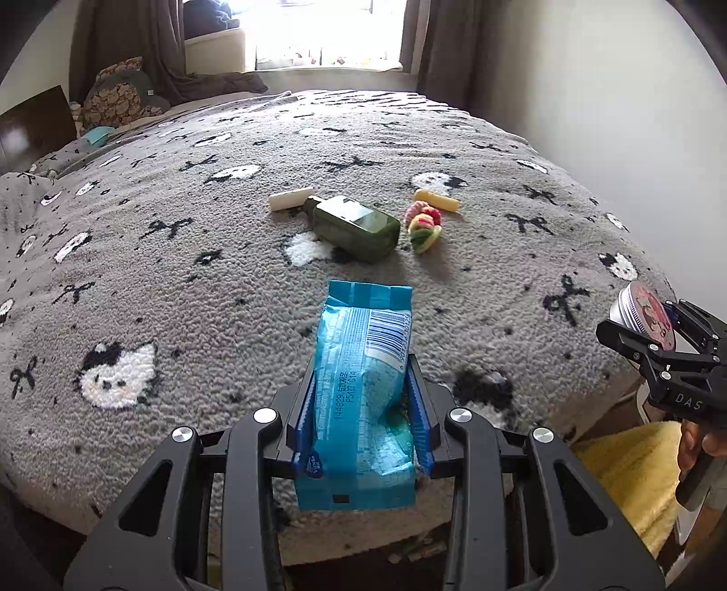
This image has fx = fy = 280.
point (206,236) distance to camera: 27 centimeters.
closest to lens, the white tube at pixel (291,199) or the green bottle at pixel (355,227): The green bottle.
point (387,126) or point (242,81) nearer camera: Point (387,126).
